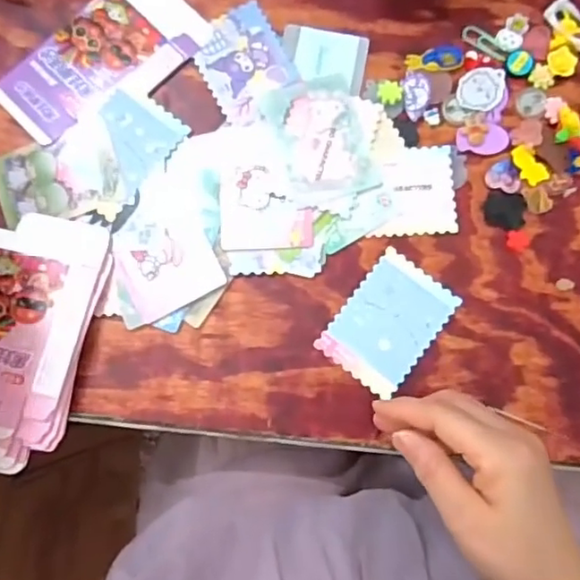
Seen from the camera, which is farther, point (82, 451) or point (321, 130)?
point (82, 451)

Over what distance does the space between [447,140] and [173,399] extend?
0.866ft

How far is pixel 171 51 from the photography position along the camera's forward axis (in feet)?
1.458

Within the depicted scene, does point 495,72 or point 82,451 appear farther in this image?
point 82,451

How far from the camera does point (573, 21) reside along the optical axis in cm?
43.9

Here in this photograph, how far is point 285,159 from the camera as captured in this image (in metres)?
0.428

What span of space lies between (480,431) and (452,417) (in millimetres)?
17

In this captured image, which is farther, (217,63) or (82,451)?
(82,451)

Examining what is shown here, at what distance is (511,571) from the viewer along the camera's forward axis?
11.73 inches

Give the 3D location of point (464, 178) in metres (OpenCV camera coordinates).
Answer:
(0.123, -0.079, 0.428)

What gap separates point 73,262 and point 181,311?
0.262 feet

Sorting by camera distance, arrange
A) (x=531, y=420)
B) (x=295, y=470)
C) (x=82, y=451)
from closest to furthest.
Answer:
(x=531, y=420)
(x=295, y=470)
(x=82, y=451)

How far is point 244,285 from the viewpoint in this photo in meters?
0.420

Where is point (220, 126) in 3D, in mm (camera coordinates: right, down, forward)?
(-50, -117, 436)

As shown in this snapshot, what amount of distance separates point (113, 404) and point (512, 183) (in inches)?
12.40

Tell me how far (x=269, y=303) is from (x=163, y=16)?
0.229 metres

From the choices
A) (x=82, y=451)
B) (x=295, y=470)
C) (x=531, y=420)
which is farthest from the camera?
(x=82, y=451)

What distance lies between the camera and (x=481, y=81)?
17.15 inches

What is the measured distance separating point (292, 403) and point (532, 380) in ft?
0.537

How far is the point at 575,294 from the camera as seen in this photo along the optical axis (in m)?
0.417

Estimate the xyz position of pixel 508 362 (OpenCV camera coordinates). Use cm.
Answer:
(14.9, 5.0, 41.4)

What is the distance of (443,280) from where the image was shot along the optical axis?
0.421m

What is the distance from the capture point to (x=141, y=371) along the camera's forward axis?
415 mm
